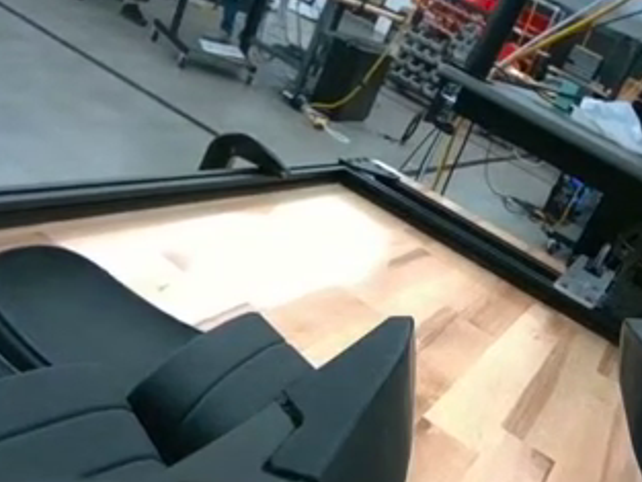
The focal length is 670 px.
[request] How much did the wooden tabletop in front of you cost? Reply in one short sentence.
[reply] I can't tell its cost from the photo.
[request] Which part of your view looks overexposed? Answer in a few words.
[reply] The middle of the wooden surface
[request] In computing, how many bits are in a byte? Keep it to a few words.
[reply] Eight bits
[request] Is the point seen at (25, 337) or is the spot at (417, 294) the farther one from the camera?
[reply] The spot at (417, 294).
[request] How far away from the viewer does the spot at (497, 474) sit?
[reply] Around 40.9 centimeters.
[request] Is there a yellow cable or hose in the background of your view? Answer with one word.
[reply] Yes
